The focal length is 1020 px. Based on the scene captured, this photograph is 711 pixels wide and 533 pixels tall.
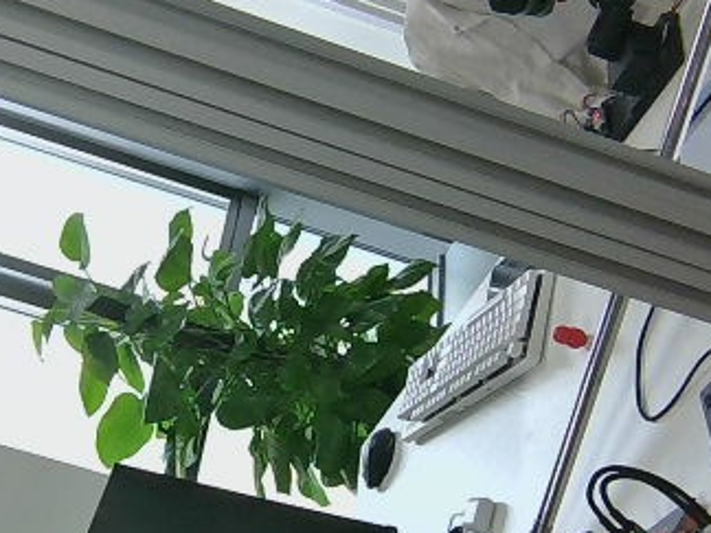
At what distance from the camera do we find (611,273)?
48.3 centimetres

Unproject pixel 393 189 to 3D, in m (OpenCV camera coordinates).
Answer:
(0.017, -0.034, 0.461)

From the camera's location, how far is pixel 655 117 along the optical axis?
45.70 inches

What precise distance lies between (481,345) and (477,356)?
16 millimetres

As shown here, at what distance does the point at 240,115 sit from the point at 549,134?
13.2cm

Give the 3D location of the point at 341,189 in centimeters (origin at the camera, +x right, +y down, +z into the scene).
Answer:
(-0.7, -3.4, 46.1)

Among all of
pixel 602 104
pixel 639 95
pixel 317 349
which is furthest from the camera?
pixel 317 349

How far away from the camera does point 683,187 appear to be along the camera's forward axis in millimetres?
458

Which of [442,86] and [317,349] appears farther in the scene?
[317,349]

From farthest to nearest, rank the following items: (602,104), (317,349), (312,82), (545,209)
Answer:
1. (317,349)
2. (602,104)
3. (545,209)
4. (312,82)

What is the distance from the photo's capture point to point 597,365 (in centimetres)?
98.2

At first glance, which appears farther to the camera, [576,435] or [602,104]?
[602,104]

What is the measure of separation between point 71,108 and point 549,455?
2.667 feet

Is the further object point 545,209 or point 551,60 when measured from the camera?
point 551,60

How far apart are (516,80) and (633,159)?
1186 mm

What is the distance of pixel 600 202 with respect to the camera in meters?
0.460

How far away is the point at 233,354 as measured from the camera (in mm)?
3176

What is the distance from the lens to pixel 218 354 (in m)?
3.212

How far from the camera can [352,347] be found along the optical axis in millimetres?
3236

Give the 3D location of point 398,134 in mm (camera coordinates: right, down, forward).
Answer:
(18, -55, 441)

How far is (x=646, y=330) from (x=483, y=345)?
343 millimetres

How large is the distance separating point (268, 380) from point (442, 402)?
181.1cm

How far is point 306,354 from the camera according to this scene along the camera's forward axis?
3.206 meters
